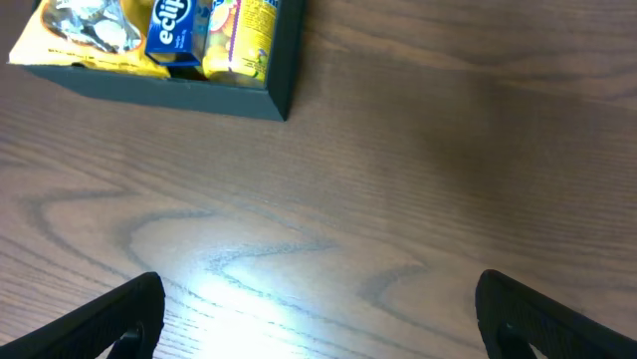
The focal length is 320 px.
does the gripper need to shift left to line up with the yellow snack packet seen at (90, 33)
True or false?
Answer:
True.
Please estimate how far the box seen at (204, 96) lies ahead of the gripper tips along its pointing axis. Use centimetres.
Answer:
It's 19.0 cm.
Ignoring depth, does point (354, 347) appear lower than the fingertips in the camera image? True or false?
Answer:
True.
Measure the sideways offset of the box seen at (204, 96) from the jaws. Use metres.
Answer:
0.090 m to the left.
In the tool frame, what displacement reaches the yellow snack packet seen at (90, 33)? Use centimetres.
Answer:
You'd move 17.1 cm to the left, 7.0 cm up and 19.1 cm forward.
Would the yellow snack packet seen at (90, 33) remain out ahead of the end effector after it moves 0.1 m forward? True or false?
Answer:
True.
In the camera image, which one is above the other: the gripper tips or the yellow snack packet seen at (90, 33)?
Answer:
The yellow snack packet seen at (90, 33) appears above the gripper tips in the camera image.
